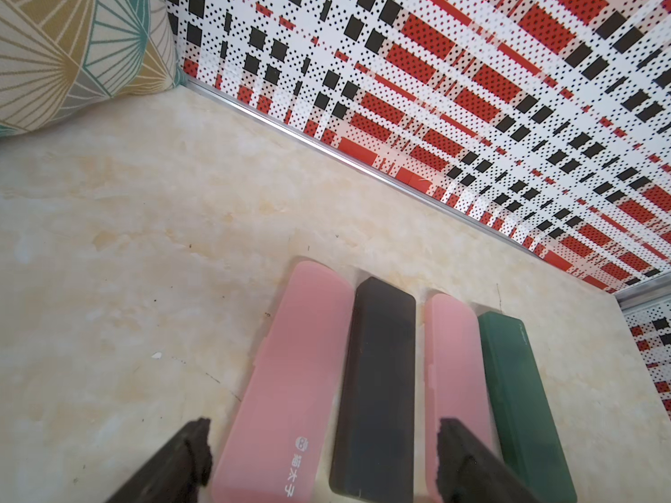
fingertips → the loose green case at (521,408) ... 0.36 meters.
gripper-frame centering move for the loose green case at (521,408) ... Right: 0.23 meters, down: 0.21 meters.
